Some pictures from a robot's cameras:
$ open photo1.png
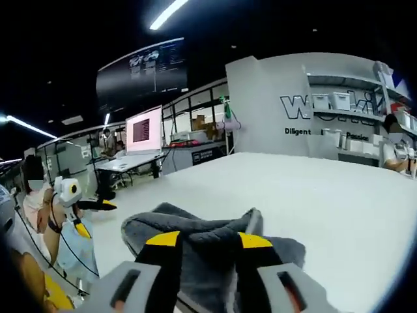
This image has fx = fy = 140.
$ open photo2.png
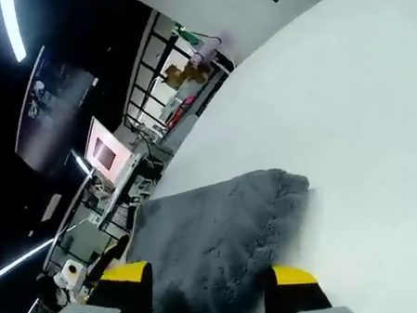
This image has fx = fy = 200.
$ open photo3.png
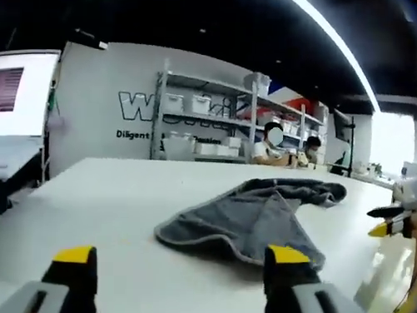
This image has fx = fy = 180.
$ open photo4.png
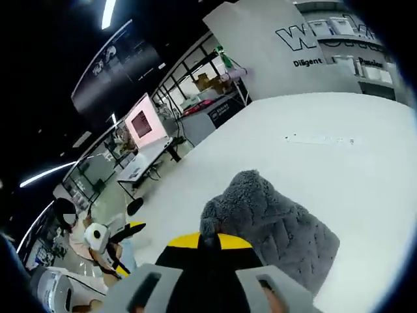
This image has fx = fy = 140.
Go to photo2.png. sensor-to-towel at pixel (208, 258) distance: 13 cm
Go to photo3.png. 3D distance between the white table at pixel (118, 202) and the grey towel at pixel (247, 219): 30 cm
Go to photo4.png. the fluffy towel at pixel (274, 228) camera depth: 11 cm
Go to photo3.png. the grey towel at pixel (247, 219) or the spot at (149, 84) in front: The grey towel at pixel (247, 219)
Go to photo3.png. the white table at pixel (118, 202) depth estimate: 37 cm
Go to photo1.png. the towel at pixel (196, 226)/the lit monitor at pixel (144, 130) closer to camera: The towel
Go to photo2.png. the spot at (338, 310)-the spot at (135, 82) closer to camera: The spot at (338, 310)
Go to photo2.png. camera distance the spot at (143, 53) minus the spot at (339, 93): 374 cm
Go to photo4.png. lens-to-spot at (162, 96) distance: 521 cm
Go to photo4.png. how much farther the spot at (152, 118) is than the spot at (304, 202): 34 cm
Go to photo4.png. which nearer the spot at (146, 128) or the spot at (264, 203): The spot at (264, 203)
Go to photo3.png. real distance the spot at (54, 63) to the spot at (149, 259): 47 cm
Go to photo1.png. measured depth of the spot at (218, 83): 340 cm
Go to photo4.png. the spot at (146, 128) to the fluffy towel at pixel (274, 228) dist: 68 cm
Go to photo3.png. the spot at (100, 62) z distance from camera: 212 cm
